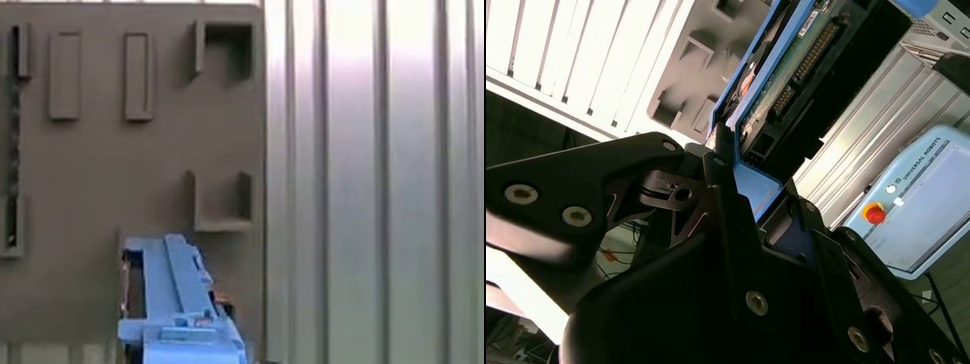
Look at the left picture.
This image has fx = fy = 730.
The distance from the camera to point x=258, y=298 is 48.0 cm.
From the slatted table at x=464, y=136 to point x=479, y=175 it is 2.7 cm.
From the viewpoint of this photo, the slatted table at x=464, y=136 is 49.7 cm away.
The distance from the camera to point x=103, y=228 is 45.7 cm.
Point x=433, y=48 and point x=258, y=298 sit about 19.7 cm from each other.
The distance from the camera to point x=479, y=175 is 50.0 cm.
Point x=339, y=325 has a depth from the camera of 49.5 cm.
